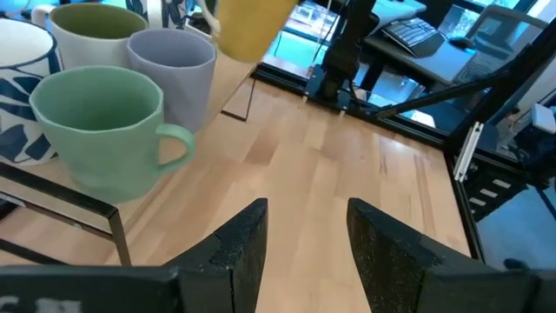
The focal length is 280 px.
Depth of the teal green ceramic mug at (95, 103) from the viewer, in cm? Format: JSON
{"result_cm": 24.5}
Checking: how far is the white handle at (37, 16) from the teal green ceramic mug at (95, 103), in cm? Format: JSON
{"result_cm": 17.1}
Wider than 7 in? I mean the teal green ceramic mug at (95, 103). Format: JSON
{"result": false}
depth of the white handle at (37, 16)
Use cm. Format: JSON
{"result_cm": 31.3}
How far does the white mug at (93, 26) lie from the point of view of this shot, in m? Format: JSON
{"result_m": 0.331}
